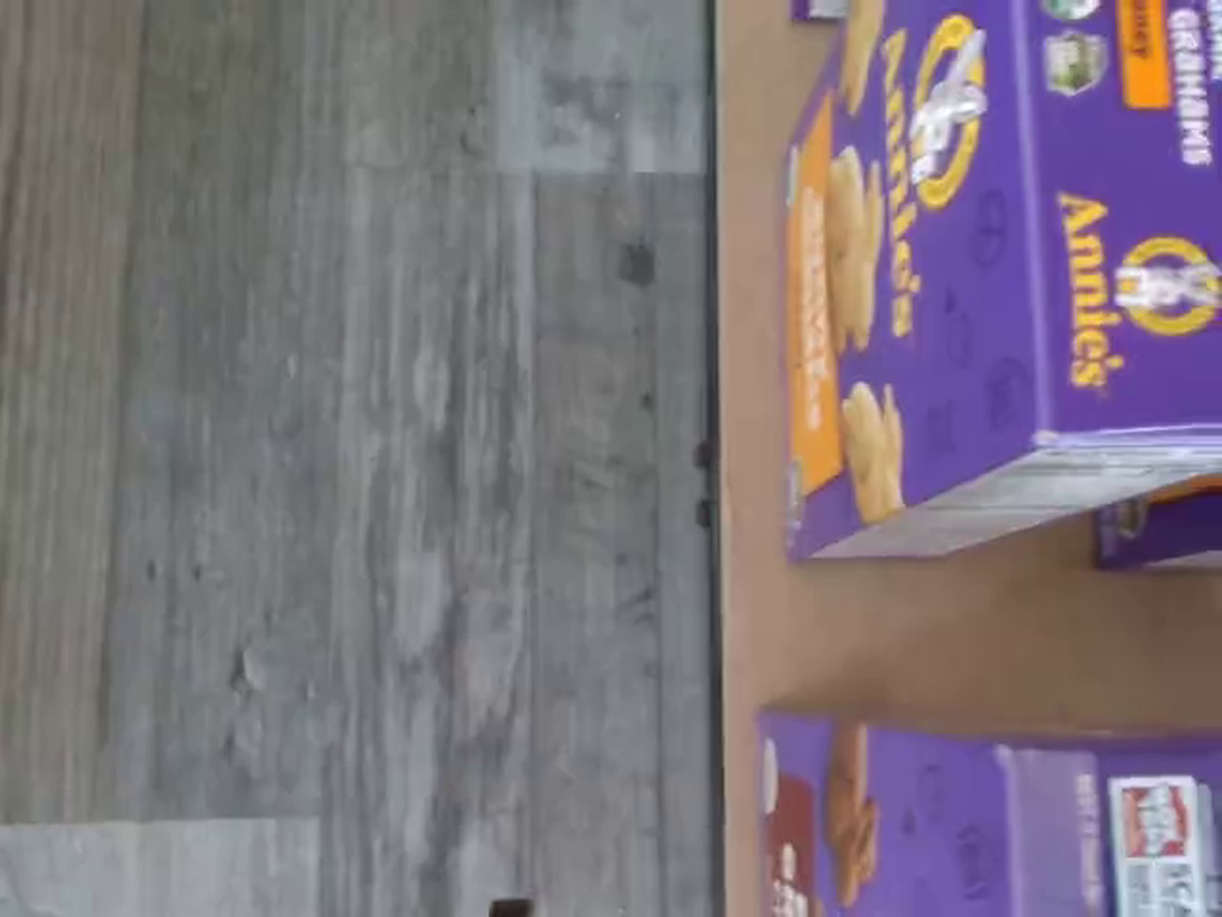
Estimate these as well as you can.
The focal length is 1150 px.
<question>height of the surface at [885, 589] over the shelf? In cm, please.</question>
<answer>about 0.0 centimeters</answer>
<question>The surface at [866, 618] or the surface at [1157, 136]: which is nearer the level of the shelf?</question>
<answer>the surface at [866, 618]</answer>
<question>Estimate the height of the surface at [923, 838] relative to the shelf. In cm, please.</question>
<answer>about 16.6 centimeters</answer>
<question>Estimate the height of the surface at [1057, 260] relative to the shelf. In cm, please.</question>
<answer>about 20.1 centimeters</answer>
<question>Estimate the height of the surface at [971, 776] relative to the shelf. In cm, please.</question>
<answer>about 18.9 centimeters</answer>
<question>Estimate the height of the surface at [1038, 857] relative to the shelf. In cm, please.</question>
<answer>about 20.3 centimeters</answer>
